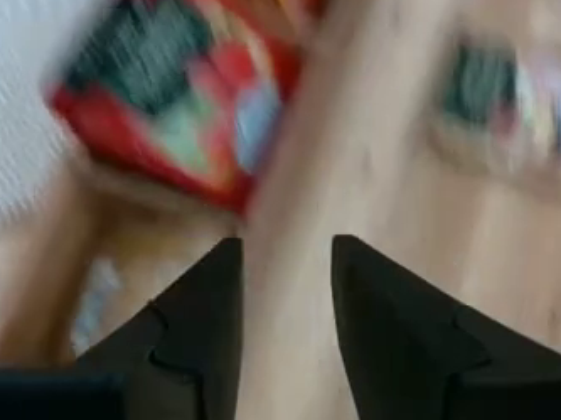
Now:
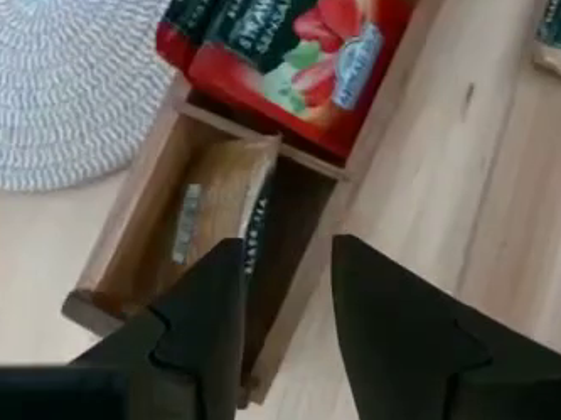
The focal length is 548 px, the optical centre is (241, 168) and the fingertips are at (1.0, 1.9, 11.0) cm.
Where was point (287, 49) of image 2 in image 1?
[177, 100]
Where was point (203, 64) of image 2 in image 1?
[90, 108]
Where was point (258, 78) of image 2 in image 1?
[145, 126]
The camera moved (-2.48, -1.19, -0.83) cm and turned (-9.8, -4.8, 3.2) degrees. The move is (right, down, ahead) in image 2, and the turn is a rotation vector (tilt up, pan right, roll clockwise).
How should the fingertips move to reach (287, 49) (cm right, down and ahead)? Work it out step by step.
Same point in image 1: (177, 100)
Lens distortion: small
Corrected for the turn = (177, 100) rotated by (9.8, 4.8, -3.2) degrees = (215, 5)
Shift in x = 215 - 287 = -72 px
Pixels from centre = 215 - 241 = -26 px
Depth = (focal length * move right - pixels from centre * move ahead) / shift = (548 * (-2.48) - (-26) * (-0.83)) / (-72) = (-1359.04 - 21.58) / (-72) = -1380.62 / (-72) = 19.2 cm
Right of the camera = (x - centre x) * depth / focal length = (287 - 241) * 19.2 / 548 = 1.6 cm
Down from the camera = (y - centre y) * depth / focal length = (49 - 168) * 19.2 / 548 = -4.2 cm
From the fingertips = (right, down, depth) - fingertips = (1.6, -4.2, 19.2) - (1.0, 1.9, 11.0) = (0.6, -6.1, 8.2) cm
Would the fingertips close on that exact spot? no
